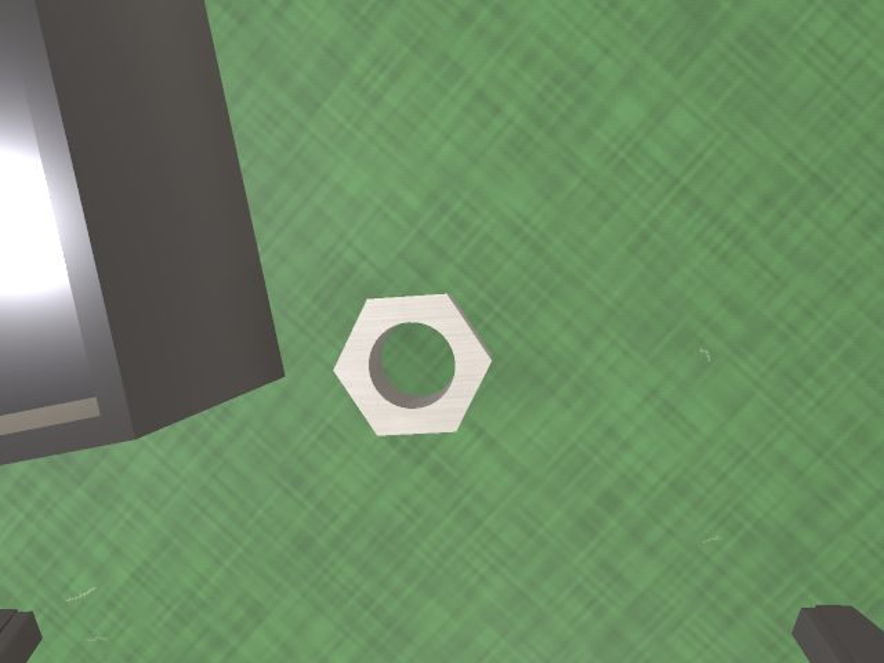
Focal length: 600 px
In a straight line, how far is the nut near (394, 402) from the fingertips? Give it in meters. 0.092 metres
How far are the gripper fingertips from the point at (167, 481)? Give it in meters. 0.145 metres
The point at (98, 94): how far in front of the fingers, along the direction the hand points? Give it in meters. 0.071 metres
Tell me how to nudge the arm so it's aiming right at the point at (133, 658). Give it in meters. Left by 0.099 metres and down by 0.114 metres
